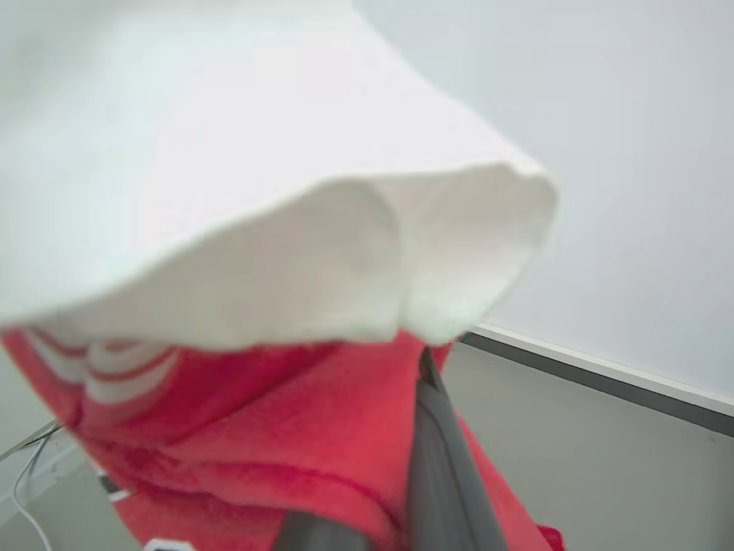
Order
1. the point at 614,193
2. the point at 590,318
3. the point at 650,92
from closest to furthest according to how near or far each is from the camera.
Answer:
the point at 650,92
the point at 614,193
the point at 590,318

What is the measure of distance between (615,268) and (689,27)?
30.4 centimetres

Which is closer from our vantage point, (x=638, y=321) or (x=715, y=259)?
(x=715, y=259)

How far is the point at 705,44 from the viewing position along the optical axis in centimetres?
36.4

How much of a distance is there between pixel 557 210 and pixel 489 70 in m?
0.222

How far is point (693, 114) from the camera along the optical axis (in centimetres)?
39.5

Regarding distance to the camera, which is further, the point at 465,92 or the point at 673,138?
the point at 465,92

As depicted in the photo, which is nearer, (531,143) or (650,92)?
(650,92)

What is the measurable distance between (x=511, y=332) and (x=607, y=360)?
0.175m

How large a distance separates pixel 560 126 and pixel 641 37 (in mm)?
125

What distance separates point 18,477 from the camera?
0.539 metres

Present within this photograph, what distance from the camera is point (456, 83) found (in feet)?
1.866

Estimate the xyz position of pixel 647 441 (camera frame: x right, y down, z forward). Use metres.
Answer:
(0.434, 0.256, 0.511)

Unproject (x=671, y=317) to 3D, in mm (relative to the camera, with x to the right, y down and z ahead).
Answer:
(452, 61, 504)

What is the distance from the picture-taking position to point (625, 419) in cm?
55.3

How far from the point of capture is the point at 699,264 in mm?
453

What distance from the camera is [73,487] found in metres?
0.542

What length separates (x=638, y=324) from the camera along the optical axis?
0.543 meters

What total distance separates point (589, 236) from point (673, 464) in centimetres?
35.9

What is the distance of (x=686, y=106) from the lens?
39.7 cm

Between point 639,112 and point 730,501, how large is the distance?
0.521m

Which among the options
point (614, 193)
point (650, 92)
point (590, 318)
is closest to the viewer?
point (650, 92)

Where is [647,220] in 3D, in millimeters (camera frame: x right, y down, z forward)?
(379, -76, 474)
